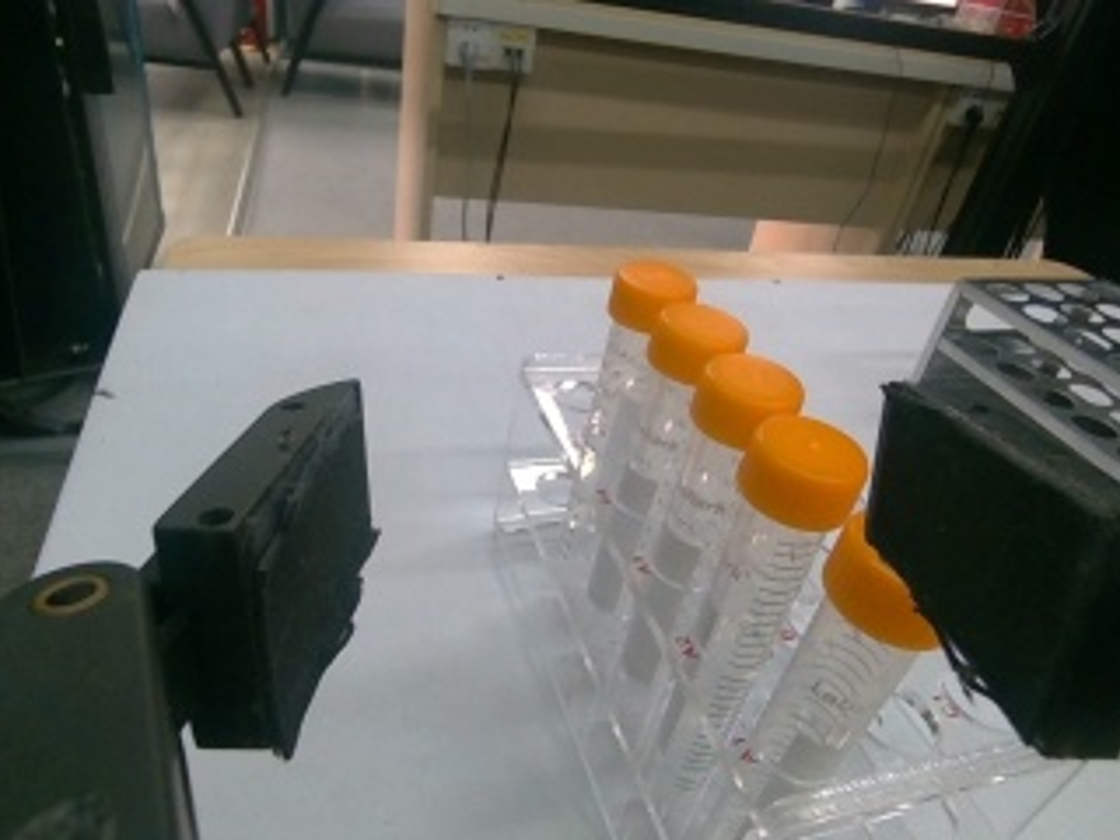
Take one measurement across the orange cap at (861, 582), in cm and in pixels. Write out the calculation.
Physical span ~ 1.8 cm
Opposite edges: (837, 543), (904, 650)
Apparent span = sqrt((904 - 837)**2 + (650 - 543)**2) = 126 px
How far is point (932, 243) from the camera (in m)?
1.84
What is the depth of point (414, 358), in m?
0.38
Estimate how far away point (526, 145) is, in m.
1.58
